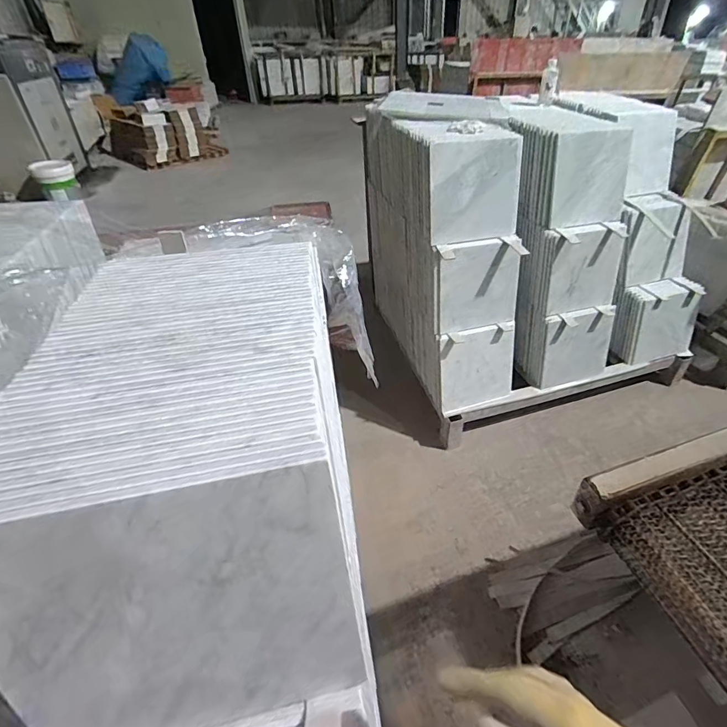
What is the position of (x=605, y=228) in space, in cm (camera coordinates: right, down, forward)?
(85.0, -47.6, 141.7)

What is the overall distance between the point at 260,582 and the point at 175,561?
0.244ft

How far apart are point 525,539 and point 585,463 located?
18.23 inches

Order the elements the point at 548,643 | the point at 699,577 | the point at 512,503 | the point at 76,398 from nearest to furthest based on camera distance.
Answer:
the point at 76,398 → the point at 699,577 → the point at 548,643 → the point at 512,503

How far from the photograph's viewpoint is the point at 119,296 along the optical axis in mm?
593

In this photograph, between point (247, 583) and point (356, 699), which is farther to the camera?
point (356, 699)

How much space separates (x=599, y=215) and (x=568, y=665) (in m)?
1.42

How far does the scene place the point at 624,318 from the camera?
1599 mm

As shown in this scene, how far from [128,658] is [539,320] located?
1.53 m

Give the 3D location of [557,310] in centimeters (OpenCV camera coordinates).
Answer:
(72.1, -20.0, 152.2)

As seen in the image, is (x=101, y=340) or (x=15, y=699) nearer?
(x=15, y=699)

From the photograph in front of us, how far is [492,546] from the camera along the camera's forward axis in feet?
4.53

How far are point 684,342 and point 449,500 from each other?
4.118 feet

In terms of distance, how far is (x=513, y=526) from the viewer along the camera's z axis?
1427 mm

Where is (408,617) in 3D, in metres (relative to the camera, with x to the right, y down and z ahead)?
(0.132, 0.710, 1.229)

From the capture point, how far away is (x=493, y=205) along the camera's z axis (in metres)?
1.32

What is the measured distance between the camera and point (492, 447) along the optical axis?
160.1 centimetres

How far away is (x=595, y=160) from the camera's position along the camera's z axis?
136.1 centimetres

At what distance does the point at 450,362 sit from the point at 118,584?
124.4 centimetres

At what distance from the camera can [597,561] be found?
120.5 cm

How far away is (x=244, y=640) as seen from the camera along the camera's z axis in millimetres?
430

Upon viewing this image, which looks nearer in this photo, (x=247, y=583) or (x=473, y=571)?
(x=247, y=583)

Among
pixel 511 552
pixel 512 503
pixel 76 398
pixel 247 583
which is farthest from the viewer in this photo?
pixel 512 503
